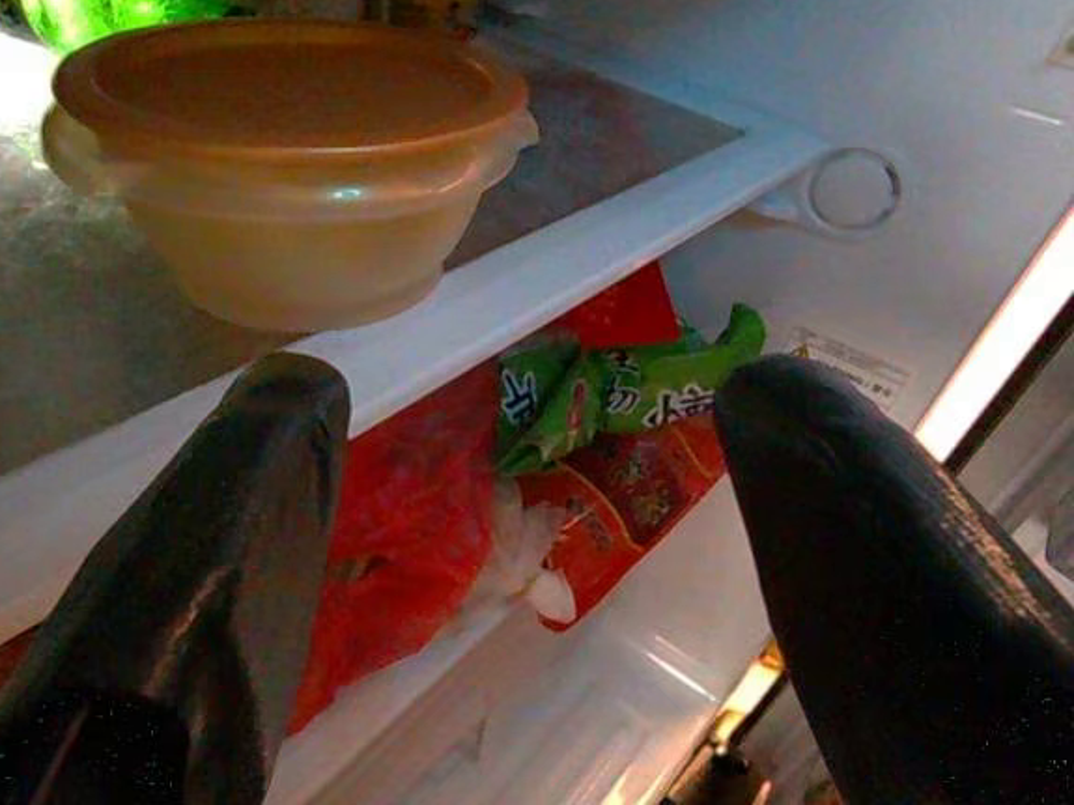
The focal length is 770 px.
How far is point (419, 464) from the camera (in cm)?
33.2
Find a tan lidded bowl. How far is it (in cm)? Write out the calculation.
Location: (290, 163)
Edge pixels: (49, 163), (491, 184)
Apparent size = √((491 - 49)² + (184 - 163)²) = 442 px
Real size ≈ 10.9 cm
Depth = focal length × real size / apparent size = 770 × 10.9 / 442 = 19.0 cm
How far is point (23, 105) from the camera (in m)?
0.333
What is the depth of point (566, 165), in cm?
33.8
